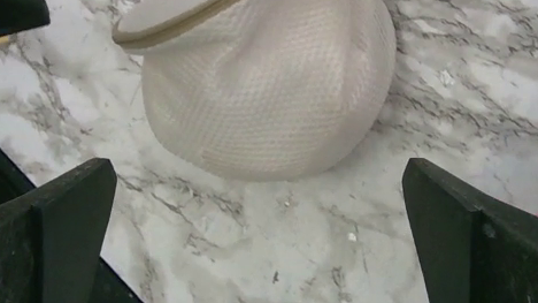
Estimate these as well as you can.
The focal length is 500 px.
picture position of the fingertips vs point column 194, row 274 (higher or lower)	higher
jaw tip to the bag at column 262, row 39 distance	0.134 m
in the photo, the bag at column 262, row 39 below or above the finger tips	above
